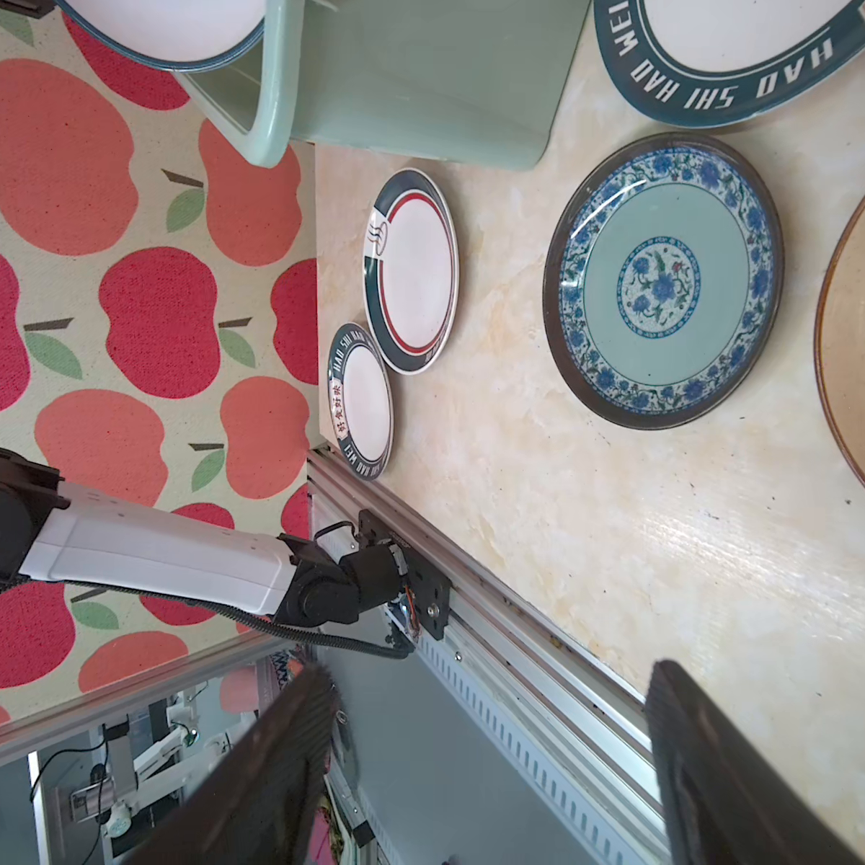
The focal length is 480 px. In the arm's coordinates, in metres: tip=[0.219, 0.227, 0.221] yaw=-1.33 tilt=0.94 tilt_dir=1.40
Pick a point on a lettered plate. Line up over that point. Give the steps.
Lettered plate: at (409, 236)
Where the gripper would land: (838, 484)
Error right in the image ≈ -0.369 m
Error up in the image ≈ 0.161 m
Image right, in the arm's axes = (cos(yaw), sin(yaw)) = (cos(-1.33), sin(-1.33)) = (0.238, -0.971)
Image up, in the arm's axes = (-sin(yaw), cos(yaw)) = (0.971, 0.238)
Move = error right · image right + error up · image up = -0.369 · (0.238, -0.971) + 0.161 · (0.971, 0.238) = (0.069, 0.397) m
Target = tip + move = (0.219, 0.227) + (0.069, 0.397) = (0.288, 0.624) m
Length of the move = √(0.069² + 0.397²) = 0.403 m
Lined up before the move (within 0.02 m)? 0.403 ≥ 0.02, so no
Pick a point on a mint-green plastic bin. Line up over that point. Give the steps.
Mint-green plastic bin: at (438, 79)
Where the gripper would land: (838, 484)
Error right in the image ≈ -0.169 m
Error up in the image ≈ 0.195 m
Image right, in the arm's axes = (cos(yaw), sin(yaw)) = (cos(-1.33), sin(-1.33)) = (0.238, -0.971)
Image up, in the arm's axes = (-sin(yaw), cos(yaw)) = (0.971, 0.238)
Move = error right · image right + error up · image up = -0.169 · (0.238, -0.971) + 0.195 · (0.971, 0.238) = (0.149, 0.211) m
Target = tip + move = (0.219, 0.227) + (0.149, 0.211) = (0.368, 0.438) m
Length of the move = √(0.149² + 0.211²) = 0.258 m
Lined up before the move (within 0.02 m)? 0.258 ≥ 0.02, so no
